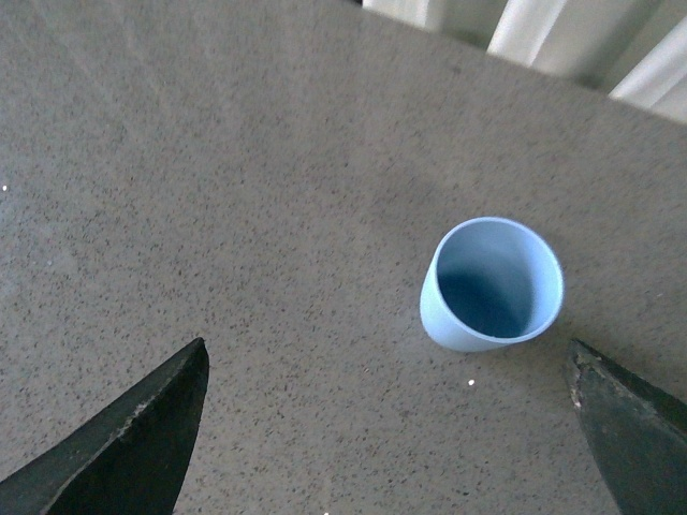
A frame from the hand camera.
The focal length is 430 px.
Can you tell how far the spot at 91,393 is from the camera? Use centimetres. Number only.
31.7

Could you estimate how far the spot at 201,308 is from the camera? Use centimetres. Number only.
34.2

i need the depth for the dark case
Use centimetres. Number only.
Can't see any dark case.

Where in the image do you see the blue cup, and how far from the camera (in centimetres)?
493,283, 32.2 centimetres

